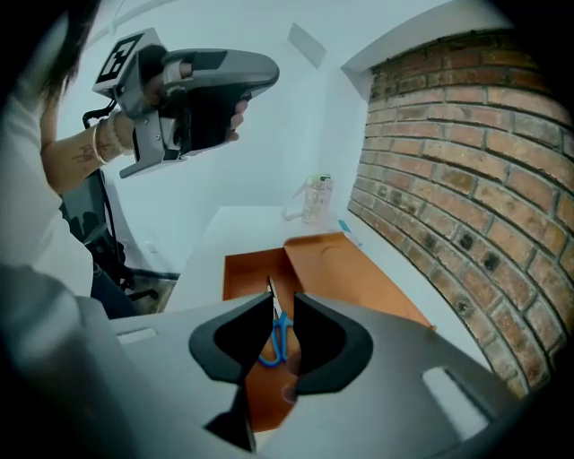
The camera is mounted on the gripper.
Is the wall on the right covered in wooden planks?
No, the wall on the right is made of bricks.
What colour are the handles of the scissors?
The scissors' handles are blue.
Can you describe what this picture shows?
A gripper's dark jaws point towards an open box with scissors in it on a white table, while a person on the left holds up another handheld device and a brick wall stands on the right.
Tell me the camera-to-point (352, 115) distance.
around 45.3 centimeters
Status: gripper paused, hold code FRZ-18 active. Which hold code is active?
FRZ-18
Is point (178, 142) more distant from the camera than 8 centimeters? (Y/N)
Y
